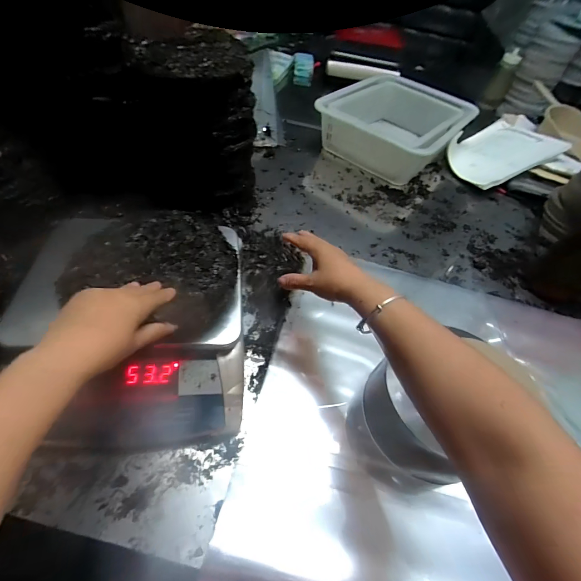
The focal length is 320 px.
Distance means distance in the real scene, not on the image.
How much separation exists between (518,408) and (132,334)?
13.12 inches

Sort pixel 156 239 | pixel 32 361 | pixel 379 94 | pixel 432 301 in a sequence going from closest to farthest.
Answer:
pixel 32 361, pixel 156 239, pixel 432 301, pixel 379 94

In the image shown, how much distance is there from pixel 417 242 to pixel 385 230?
7.8cm

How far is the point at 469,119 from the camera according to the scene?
0.901m

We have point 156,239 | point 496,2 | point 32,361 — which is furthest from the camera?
point 496,2

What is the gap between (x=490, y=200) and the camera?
2.789 feet

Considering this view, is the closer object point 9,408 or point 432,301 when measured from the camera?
point 9,408

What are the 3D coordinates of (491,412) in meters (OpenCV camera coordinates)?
(0.150, 0.091, 0.236)

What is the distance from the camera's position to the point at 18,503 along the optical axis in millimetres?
373

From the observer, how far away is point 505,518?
216mm

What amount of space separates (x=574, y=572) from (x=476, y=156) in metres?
1.061

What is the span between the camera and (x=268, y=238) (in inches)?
26.69

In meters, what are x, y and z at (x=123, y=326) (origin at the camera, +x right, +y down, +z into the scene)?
(-0.157, 0.034, 0.298)

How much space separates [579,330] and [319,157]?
28.63 inches

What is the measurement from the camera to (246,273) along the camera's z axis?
607 mm

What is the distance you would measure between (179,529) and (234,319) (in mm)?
255

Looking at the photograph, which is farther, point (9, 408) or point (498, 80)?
point (498, 80)

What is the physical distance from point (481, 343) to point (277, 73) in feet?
3.906

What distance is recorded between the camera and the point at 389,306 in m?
0.330

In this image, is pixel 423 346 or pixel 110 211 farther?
pixel 110 211

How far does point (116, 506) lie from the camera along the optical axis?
38.1 cm

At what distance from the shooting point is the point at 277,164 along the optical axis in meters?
0.853

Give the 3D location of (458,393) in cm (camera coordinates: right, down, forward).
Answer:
(13.7, 8.4, 25.7)
